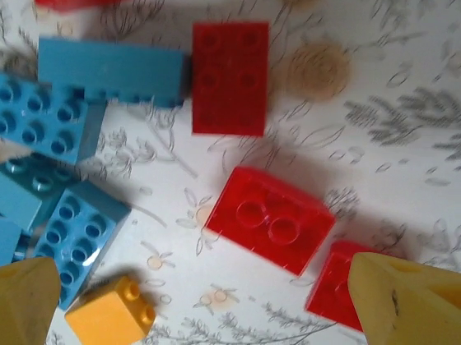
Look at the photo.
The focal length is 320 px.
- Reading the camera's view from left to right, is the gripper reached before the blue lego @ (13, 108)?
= no
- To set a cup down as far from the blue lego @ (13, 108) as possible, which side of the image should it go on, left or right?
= right
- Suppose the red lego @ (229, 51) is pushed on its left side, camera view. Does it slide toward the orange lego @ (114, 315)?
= no
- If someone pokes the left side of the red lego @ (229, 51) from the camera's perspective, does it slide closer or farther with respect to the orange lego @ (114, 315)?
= farther
